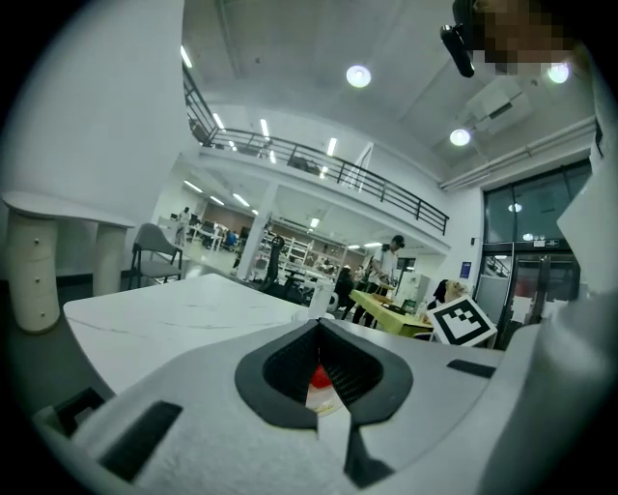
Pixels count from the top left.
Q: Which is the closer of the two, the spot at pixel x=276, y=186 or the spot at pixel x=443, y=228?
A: spot at pixel x=276, y=186
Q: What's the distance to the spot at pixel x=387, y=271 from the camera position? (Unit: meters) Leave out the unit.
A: 2.21
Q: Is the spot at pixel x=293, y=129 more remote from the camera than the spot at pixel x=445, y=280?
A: Yep.
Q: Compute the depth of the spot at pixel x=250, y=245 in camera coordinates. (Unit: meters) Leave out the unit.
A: 2.92
